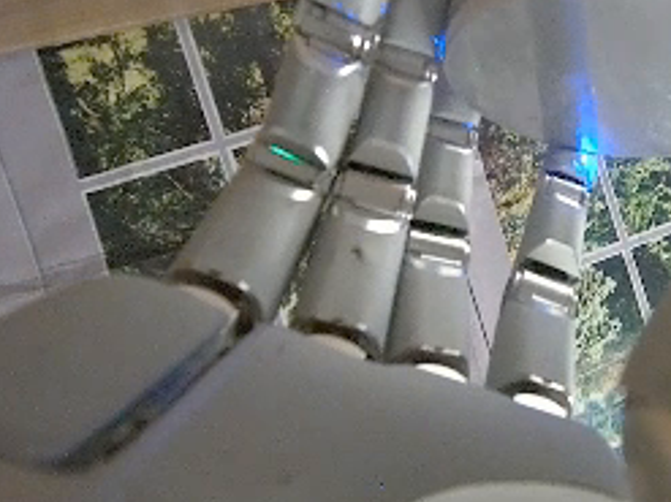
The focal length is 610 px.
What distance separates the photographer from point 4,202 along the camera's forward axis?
603 millimetres

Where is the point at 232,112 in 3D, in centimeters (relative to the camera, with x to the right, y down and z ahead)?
(-8.2, -11.3, 58.2)

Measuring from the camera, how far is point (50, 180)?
1.964ft

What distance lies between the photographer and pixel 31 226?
0.602 metres

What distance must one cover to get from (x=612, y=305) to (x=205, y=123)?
40.2 cm

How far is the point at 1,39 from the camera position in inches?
21.83

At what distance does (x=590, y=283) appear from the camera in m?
0.549

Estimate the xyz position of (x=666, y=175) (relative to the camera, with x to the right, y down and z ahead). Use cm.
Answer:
(32.3, -7.0, 53.7)

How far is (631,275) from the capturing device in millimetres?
544

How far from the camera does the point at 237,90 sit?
58.1cm

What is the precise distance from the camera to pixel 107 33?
0.580 meters

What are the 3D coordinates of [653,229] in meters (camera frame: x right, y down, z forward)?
(0.309, -0.019, 0.540)

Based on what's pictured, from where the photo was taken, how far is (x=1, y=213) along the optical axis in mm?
604
